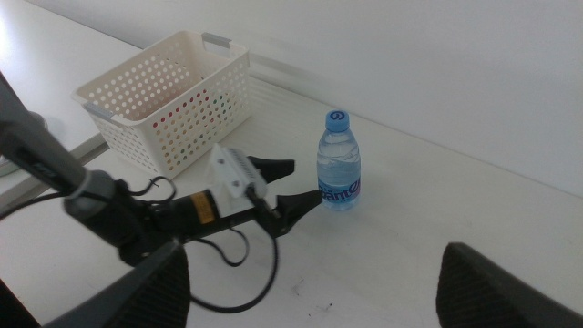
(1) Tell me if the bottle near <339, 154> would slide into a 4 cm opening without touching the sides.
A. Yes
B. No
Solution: B
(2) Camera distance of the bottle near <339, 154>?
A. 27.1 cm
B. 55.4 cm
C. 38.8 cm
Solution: B
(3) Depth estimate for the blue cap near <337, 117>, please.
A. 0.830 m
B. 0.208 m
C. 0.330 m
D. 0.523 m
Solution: D
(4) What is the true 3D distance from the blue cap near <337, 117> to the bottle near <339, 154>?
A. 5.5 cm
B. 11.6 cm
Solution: A
